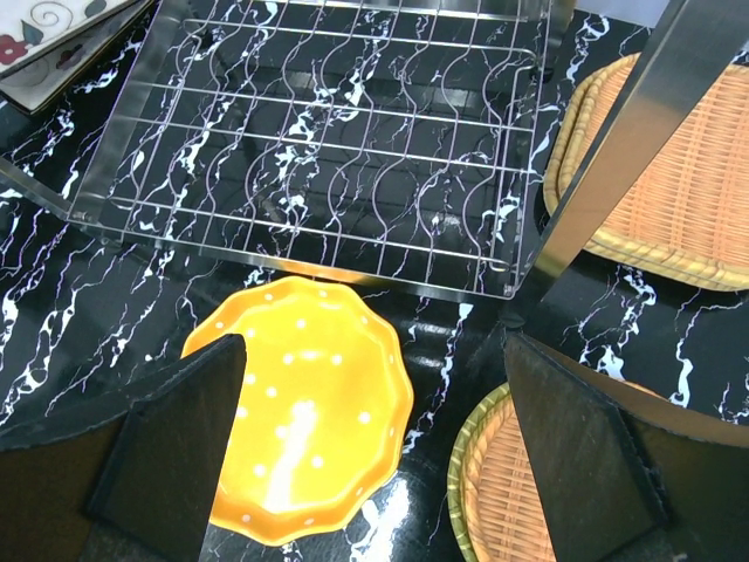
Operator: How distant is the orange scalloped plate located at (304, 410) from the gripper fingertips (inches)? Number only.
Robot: 9.0
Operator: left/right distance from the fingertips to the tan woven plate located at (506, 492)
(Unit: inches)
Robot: 3.7 to the right
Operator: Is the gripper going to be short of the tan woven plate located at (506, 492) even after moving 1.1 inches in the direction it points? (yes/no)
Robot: No.
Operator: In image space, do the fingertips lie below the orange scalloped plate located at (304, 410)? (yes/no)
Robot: No.
